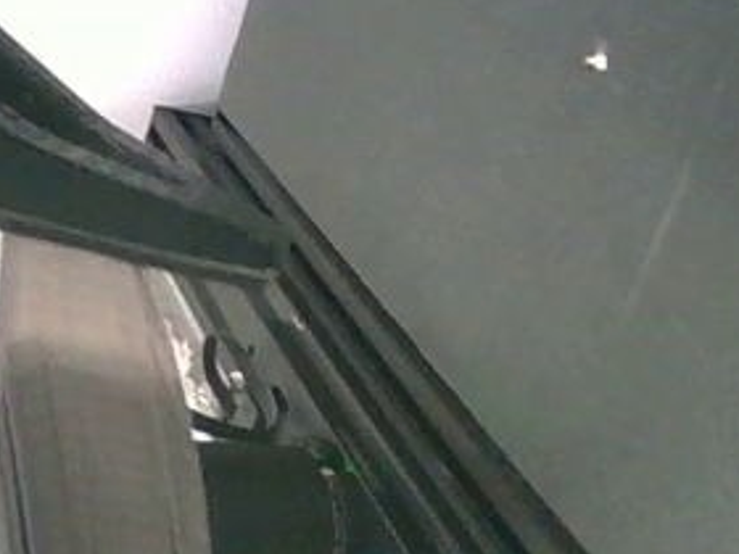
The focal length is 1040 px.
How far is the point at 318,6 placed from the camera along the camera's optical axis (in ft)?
1.50

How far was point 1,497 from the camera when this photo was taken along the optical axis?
0.281 ft

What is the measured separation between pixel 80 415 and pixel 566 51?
0.26 m

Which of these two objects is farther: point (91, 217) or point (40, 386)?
point (91, 217)

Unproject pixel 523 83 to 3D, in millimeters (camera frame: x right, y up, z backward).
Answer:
(46, 59, -333)

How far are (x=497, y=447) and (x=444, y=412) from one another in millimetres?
29

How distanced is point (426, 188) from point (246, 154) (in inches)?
6.21

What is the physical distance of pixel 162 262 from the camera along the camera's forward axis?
12.0 cm

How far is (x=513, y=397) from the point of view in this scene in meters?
0.32

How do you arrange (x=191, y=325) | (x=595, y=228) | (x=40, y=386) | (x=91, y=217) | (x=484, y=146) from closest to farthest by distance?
(x=40, y=386) < (x=91, y=217) < (x=595, y=228) < (x=484, y=146) < (x=191, y=325)

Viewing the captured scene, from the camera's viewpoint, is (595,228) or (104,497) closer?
(104,497)

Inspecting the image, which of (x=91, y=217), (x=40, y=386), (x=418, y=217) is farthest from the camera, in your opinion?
(x=418, y=217)

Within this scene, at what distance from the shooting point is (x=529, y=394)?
1.022 feet

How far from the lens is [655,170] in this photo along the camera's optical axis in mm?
284

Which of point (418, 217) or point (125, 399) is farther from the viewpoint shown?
point (418, 217)

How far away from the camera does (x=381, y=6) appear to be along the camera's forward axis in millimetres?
411

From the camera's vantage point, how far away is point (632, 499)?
0.27 meters

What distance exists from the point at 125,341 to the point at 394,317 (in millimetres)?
287

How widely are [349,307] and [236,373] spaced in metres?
0.07

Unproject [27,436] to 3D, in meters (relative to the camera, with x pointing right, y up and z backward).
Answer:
(-0.029, -0.014, -0.086)

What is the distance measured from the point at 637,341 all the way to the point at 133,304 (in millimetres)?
201

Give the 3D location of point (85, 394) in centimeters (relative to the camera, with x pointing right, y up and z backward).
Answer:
(-2.5, -1.0, -8.8)

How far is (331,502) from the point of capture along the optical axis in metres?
0.36
